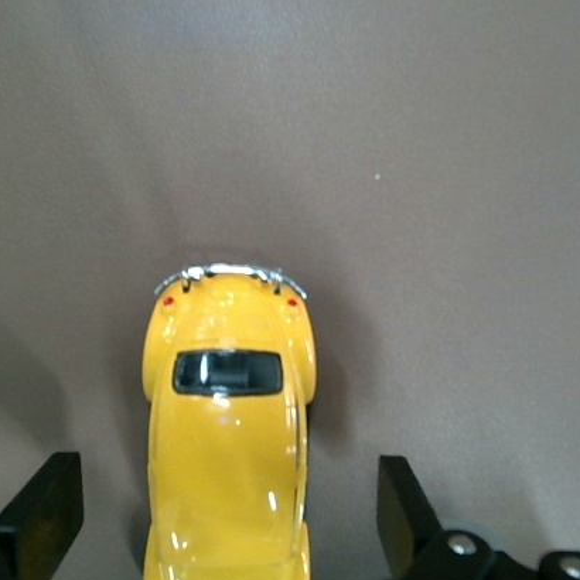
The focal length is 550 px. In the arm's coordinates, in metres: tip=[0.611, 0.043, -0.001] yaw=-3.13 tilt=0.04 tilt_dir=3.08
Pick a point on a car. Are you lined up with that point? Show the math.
Car: pixel (227, 456)
Spot straight below the gripper: (234, 471)
Offset right in the picture ~ -0.002 m
Offset up in the picture ~ 0.019 m
Picture right, in the arm's axes = (cos(yaw), sin(yaw)) = (cos(-3.13), sin(-3.13)) = (-1.000, -0.012)
Picture up, in the arm's axes = (-sin(yaw), cos(yaw)) = (0.012, -1.000)
Move = offset right * picture right + offset up * picture up = -0.002 * (-1.000, -0.012) + 0.019 * (0.012, -1.000) = (0.002, -0.019) m
Target = tip + move = (0.611, 0.043) + (0.002, -0.019) = (0.613, 0.024) m
Distance to move = sqrt(0.002**2 + (-0.019)**2) = 0.019 m
Lined up (within 0.02 m)? 0.019 < 0.02, so yes
